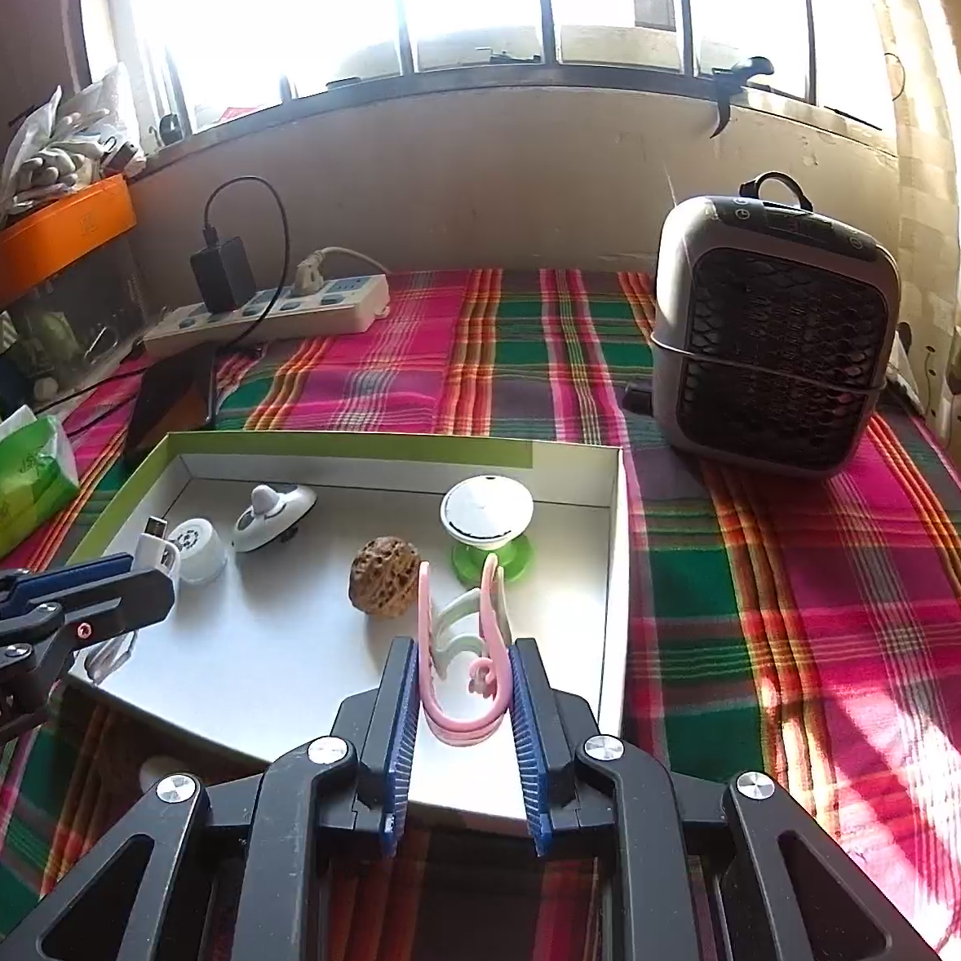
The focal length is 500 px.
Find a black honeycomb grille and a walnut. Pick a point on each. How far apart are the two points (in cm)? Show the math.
Black honeycomb grille: at (794, 320), depth ≈ 16.3 cm
Walnut: at (382, 577), depth ≈ 17.9 cm
Gap in the image plane ≈ 19.8 cm
Depth gap = 17.9 − 16.3 = 1.6 cm
Total distance = √(gap in the image plane² + depth gap²) = √(19.8² + 1.6²) = 19.9 cm
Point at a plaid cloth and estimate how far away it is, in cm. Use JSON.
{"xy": [844, 636], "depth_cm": 16.2}
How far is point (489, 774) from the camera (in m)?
0.150
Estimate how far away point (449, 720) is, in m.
0.109
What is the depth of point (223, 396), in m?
0.340
